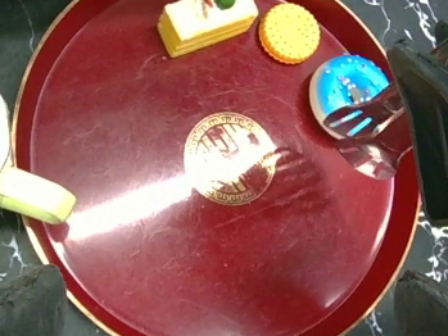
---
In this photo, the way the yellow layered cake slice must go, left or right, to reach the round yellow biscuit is right.
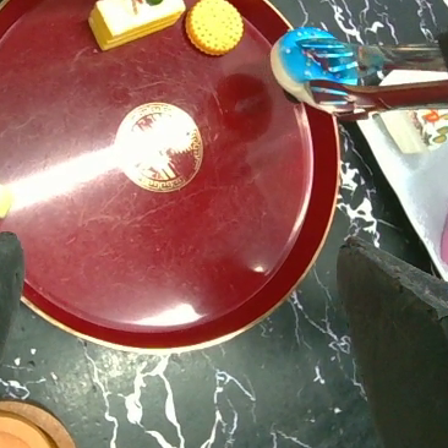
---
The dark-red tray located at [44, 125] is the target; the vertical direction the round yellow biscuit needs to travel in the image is down.
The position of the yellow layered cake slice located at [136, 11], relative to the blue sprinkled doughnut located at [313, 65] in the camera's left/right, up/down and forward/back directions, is 119 millimetres left, 46 millimetres up and 36 millimetres forward.
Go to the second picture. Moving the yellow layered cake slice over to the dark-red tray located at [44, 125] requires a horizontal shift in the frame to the left.
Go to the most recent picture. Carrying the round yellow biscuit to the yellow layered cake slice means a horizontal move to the left in the frame.
